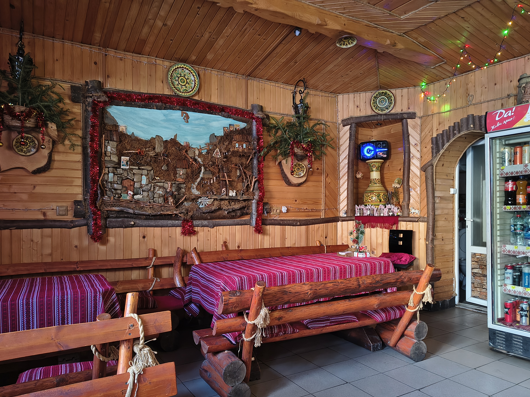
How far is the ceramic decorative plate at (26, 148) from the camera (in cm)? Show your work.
Edges: (12, 145), (38, 145)
Real size ≈ 19.9 cm
Apparent size = 38 − 12 = 26 px
Focal length ≈ 410 px
Distance = focal length × real size ÷ apparent size = 410 × 19.9 ÷ 26 = 313.8 cm
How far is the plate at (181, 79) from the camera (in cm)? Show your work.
Edges: (183, 62), (183, 96)
Real size ≈ 31.8 cm
Apparent size = 96 − 62 = 34 px
Distance = focal length × real size ÷ apparent size = 410 × 31.8 ÷ 34 = 383.5 cm
